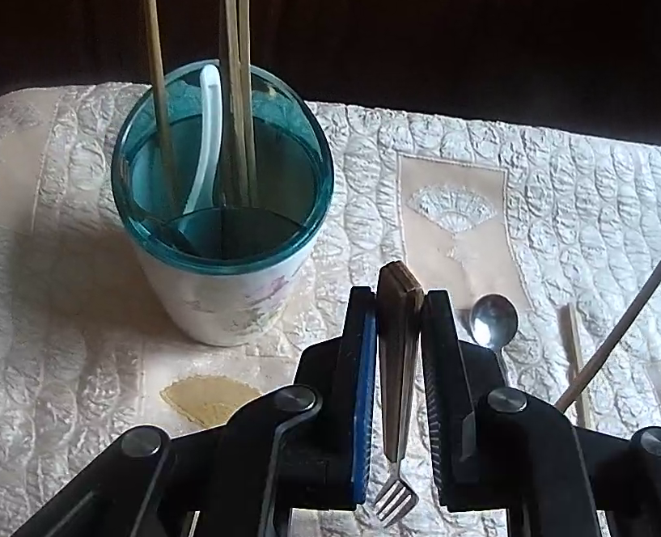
The difference in camera distance, the spot at pixel column 98, row 57 minus the spot at pixel column 277, row 245, is 0.606 m.
The camera sees the spot at pixel column 19, row 442 at a depth of 0.254 m.
The camera is separated from the spot at pixel column 299, row 445 by 0.081 m.
Measured from the camera, the spot at pixel column 95, row 210 is 0.336 m away.
